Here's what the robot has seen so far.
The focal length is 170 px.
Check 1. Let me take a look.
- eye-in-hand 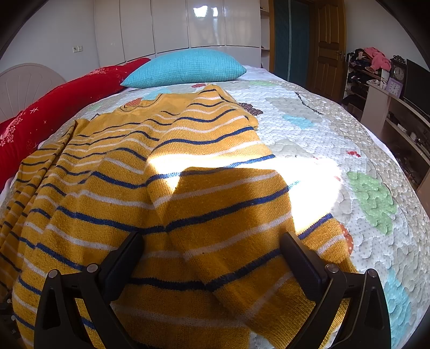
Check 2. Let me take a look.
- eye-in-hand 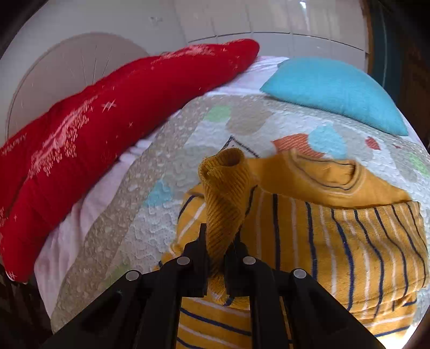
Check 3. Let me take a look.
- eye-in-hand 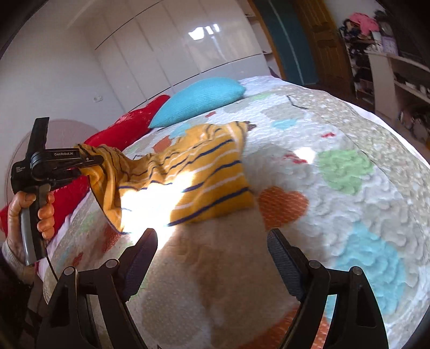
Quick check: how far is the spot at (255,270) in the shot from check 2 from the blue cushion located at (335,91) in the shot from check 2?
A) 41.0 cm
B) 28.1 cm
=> A)
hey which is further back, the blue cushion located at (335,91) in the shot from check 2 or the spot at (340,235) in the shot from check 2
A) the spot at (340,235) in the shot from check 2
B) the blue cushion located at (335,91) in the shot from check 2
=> B)
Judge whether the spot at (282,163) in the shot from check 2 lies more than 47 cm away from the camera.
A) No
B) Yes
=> A)
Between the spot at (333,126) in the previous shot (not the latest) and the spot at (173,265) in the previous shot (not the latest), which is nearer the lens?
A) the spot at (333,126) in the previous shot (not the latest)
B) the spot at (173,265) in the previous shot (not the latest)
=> B)
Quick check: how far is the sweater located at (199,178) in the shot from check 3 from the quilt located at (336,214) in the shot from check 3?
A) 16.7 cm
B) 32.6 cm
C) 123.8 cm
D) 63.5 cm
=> A)
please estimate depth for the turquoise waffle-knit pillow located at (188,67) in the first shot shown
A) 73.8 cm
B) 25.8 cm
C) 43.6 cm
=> C)
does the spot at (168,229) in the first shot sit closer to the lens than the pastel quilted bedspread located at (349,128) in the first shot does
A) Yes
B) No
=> A)
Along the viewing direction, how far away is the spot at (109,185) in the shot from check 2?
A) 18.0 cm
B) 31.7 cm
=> B)
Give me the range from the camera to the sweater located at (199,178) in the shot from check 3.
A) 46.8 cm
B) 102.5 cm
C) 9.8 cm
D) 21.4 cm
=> D)
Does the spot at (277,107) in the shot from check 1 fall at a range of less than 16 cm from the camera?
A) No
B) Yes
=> A)
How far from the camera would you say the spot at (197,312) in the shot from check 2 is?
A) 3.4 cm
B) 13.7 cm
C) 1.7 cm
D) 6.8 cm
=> B)
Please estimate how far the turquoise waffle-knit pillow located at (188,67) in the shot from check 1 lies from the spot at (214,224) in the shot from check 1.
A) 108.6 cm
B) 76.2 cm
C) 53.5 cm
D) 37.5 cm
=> C)
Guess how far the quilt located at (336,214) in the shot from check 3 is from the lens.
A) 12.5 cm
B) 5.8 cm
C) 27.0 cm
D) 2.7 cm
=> A)
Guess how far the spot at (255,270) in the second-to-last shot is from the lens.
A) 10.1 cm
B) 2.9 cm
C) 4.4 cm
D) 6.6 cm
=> D)
